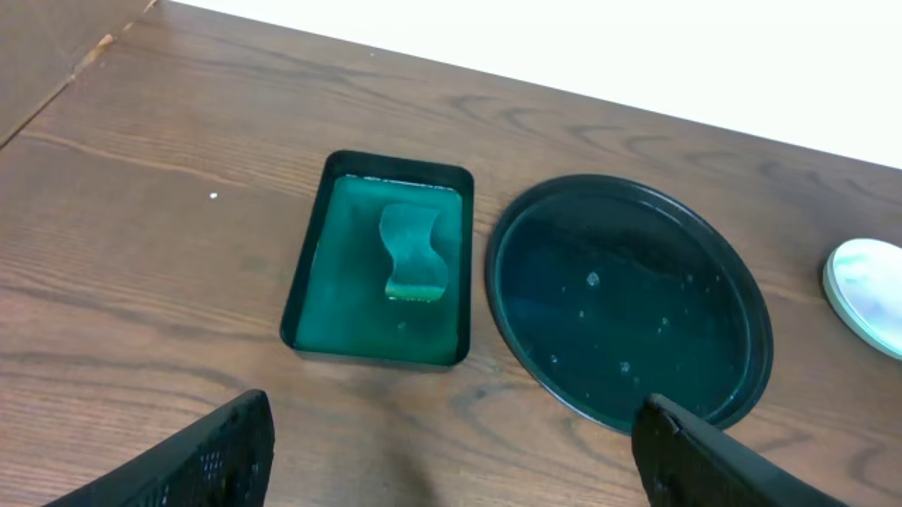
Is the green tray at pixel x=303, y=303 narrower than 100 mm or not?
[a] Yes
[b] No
[b]
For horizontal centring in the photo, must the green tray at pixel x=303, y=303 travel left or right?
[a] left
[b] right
[b]
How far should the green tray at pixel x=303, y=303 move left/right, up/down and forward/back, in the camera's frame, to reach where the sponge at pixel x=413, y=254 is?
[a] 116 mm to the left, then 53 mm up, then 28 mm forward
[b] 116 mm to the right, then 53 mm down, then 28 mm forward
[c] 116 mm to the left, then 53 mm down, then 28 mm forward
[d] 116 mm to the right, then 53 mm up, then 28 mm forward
[d]
